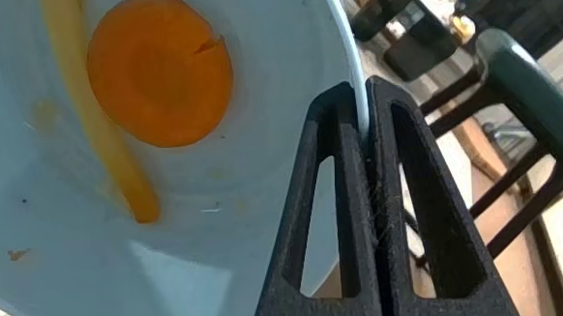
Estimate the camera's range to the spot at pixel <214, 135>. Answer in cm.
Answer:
Its depth is about 19.2 cm.
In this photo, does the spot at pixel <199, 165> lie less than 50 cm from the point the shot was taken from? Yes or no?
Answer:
yes
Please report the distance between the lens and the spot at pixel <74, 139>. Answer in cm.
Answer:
It's about 19.7 cm away.
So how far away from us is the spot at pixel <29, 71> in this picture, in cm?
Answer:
That's 18.6 cm.
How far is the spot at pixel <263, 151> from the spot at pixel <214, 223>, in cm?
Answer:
Estimated: 2.8 cm.
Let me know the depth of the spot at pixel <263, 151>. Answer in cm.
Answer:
Roughly 18.7 cm.
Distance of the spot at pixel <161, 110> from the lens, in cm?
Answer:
That's 19.0 cm.
